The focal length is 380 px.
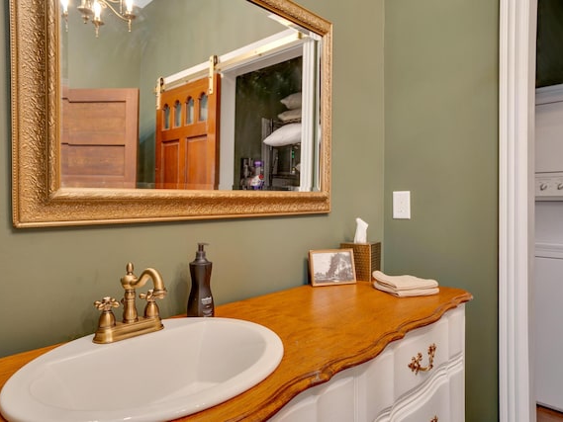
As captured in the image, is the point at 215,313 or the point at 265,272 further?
the point at 265,272

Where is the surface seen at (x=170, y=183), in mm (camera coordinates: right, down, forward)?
(-303, -76, 1031)

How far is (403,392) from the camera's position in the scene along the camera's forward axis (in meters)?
0.97

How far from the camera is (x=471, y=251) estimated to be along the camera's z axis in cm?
151

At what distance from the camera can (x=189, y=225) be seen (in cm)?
108

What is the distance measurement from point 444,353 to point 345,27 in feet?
4.26

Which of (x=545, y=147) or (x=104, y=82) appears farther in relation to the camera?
(x=545, y=147)

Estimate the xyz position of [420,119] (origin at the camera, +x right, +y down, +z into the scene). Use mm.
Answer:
(611, -406, 1660)

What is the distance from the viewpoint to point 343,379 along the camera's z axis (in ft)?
2.53

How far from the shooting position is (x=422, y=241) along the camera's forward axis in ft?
5.43

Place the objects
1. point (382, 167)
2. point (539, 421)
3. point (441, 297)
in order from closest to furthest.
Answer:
point (441, 297)
point (382, 167)
point (539, 421)

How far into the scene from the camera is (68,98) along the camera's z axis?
0.84m

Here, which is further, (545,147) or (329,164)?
(545,147)

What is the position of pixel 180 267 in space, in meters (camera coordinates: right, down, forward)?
(-0.29, 0.16, 1.07)

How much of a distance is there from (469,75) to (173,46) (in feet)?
3.81

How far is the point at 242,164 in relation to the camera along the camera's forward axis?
1236 millimetres

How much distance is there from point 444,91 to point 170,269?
1.31 meters

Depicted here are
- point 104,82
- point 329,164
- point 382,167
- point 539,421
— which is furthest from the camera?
point 539,421

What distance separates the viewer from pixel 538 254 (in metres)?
2.35

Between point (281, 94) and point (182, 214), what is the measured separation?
2.00 feet

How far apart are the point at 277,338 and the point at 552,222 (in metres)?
2.71

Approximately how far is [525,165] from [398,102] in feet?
1.99

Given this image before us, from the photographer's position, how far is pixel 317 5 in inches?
56.9
